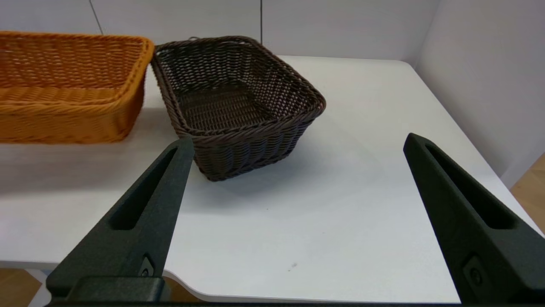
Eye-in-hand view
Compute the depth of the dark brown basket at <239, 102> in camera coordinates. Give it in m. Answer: about 0.530 m
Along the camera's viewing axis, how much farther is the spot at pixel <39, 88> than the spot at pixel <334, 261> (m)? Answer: about 0.225 m
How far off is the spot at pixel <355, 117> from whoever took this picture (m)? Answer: about 0.506 m
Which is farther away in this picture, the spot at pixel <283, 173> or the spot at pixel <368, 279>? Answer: the spot at pixel <283, 173>
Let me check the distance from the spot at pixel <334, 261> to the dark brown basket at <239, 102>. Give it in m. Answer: about 0.347 m
